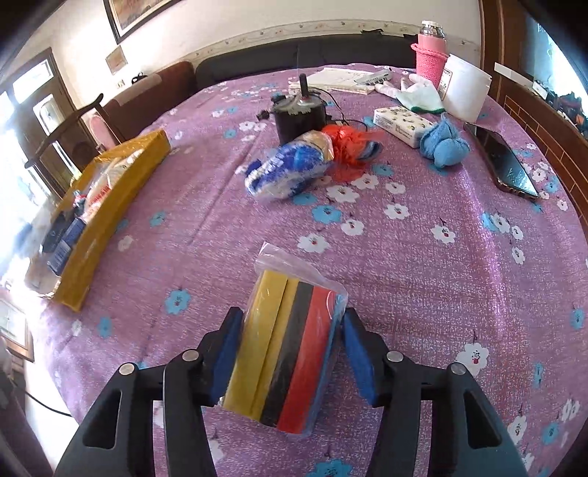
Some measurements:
The blue cloth ball at (x=445, y=145) lies at a distance from the red bag at (x=346, y=148) of about 10.6 centimeters.
The purple flowered tablecloth at (x=422, y=257) lies at a distance from the black motor at (x=300, y=117) of about 17.3 centimeters.
The tissue pack at (x=402, y=125) lies at a distance from the blue-and-white bag at (x=291, y=170) of about 15.3 centimeters.
The spot at pixel (x=126, y=348) lies at a distance from the spot at pixel (x=303, y=308) of about 15.1 centimeters.
The spot at pixel (x=330, y=268) lies at a distance from the spot at pixel (x=217, y=437) of about 13.2 centimeters.
The spot at pixel (x=123, y=397) lies at a distance from the spot at pixel (x=144, y=387) of about 1.2 centimeters.
The distance from the camera to the red bag at (x=346, y=148) comes out to 18.7 centimeters.
In this image, the depth of the purple flowered tablecloth at (x=422, y=257) is roughly 14.0 centimeters.
